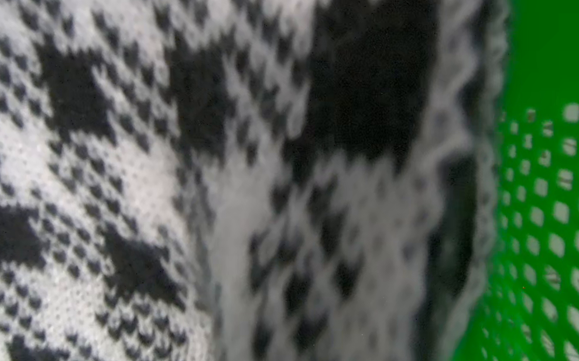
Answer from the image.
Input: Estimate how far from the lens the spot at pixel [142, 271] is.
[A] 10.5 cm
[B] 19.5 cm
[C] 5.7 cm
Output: [A]
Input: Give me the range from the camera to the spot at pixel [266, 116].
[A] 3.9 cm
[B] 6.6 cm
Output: [B]
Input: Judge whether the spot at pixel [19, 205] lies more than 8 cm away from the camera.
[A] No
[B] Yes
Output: [B]
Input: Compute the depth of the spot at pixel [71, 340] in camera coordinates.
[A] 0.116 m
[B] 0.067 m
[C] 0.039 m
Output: [A]
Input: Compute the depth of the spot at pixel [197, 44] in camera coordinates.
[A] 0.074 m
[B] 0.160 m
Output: [A]
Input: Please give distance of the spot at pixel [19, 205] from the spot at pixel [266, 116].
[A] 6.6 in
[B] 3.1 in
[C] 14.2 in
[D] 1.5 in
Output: [B]
